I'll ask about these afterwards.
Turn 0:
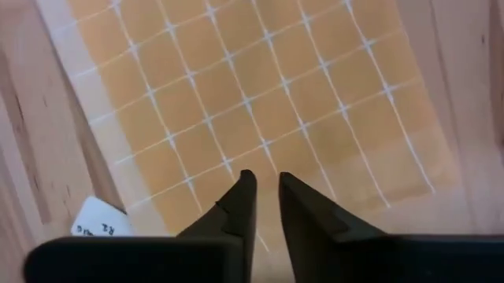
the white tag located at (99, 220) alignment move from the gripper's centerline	0.126 m to the left, 0.070 m down
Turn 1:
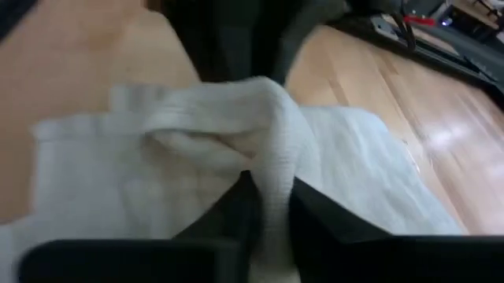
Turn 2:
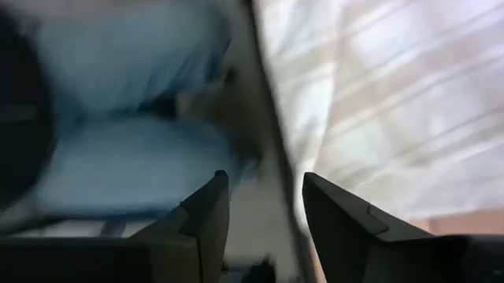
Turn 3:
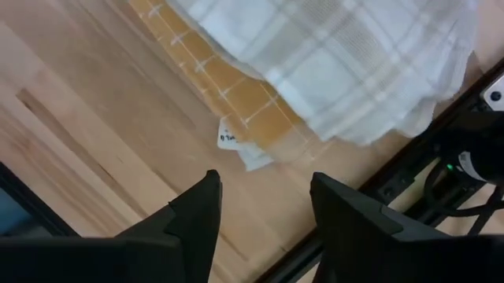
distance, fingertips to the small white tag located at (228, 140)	0.153 m
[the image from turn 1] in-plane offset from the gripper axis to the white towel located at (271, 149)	0.004 m to the left, 0.021 m up
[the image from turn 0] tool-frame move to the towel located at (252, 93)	0.009 m to the left, 0.022 m up, 0.091 m forward
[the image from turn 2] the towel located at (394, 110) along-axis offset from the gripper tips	0.134 m
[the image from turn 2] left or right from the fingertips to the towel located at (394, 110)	right
